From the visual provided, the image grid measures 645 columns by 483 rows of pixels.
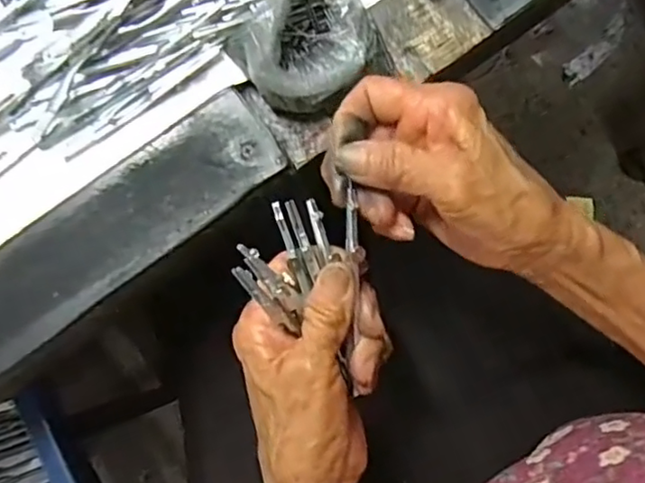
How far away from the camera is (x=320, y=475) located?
0.861 feet

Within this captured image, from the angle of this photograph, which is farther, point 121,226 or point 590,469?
point 121,226

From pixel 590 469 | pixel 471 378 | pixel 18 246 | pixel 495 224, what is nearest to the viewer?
pixel 495 224

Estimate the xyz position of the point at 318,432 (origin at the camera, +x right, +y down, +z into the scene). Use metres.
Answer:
(-0.001, 0.079, 0.260)

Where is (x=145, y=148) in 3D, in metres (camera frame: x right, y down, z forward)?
(-0.095, -0.051, 0.336)

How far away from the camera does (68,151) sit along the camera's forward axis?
34.2 cm

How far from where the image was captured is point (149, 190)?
13.08 inches

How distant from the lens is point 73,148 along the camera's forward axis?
1.122 ft

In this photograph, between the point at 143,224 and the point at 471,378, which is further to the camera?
the point at 471,378

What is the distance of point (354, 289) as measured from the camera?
0.287 metres

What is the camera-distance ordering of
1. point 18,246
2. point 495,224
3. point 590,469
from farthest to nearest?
point 18,246 → point 590,469 → point 495,224

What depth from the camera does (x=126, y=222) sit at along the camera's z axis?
0.330 m

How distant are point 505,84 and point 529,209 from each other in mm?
889

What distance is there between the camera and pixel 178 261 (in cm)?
54.4

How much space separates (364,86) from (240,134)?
0.287ft

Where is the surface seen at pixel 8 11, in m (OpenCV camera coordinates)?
(-0.175, -0.129, 0.348)

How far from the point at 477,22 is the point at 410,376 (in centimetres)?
25.6

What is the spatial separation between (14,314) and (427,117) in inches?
8.95

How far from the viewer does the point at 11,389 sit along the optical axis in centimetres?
42.3

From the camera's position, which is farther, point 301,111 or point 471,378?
point 471,378

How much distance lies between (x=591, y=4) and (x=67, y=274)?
41.73 inches

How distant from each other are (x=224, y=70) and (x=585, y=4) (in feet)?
3.077

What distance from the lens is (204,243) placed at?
1.803 ft
